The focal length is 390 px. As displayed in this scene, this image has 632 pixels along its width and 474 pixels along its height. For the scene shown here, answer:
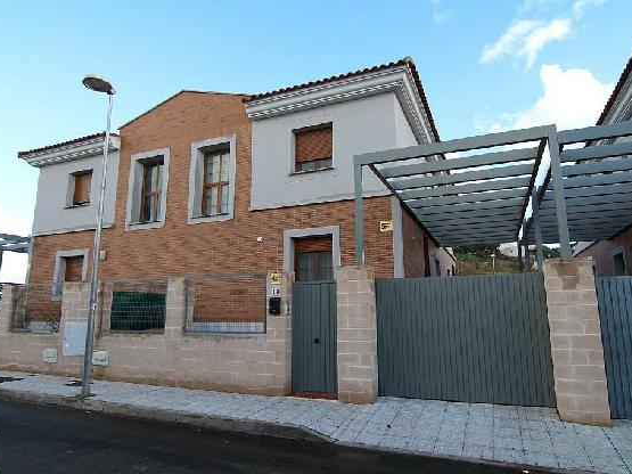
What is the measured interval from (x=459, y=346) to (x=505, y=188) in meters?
3.64

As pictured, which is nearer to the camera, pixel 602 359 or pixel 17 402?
pixel 602 359

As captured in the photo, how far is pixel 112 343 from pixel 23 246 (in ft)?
38.1

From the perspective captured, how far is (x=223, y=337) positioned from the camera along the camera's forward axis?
7.54m

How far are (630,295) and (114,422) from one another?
8.03 meters

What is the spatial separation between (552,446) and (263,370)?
15.1 feet

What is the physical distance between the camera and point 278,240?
10391 mm

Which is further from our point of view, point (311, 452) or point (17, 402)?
point (17, 402)

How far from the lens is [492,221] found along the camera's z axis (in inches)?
440

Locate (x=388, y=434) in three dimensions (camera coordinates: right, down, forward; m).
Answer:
(0.95, 2.58, 5.05)

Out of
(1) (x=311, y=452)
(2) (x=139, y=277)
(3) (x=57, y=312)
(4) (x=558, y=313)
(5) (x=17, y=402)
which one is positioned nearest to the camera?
(1) (x=311, y=452)

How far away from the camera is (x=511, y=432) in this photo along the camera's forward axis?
4979mm

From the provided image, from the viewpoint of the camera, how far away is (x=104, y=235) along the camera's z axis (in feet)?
43.1

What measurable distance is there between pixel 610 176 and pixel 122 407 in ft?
32.0

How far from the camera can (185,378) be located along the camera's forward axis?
776 cm

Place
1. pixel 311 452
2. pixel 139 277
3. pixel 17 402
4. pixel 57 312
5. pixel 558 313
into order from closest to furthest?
pixel 311 452, pixel 558 313, pixel 17 402, pixel 57 312, pixel 139 277

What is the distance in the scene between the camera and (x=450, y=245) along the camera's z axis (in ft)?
50.1

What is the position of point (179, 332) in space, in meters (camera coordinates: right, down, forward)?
(-2.79, 1.94, 7.95)

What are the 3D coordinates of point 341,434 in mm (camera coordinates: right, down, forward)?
(333, 2612, 5121)

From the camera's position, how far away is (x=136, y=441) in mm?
5091

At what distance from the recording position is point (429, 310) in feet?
22.4

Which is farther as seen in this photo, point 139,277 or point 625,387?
point 139,277

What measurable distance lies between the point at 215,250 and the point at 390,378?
6.41 metres
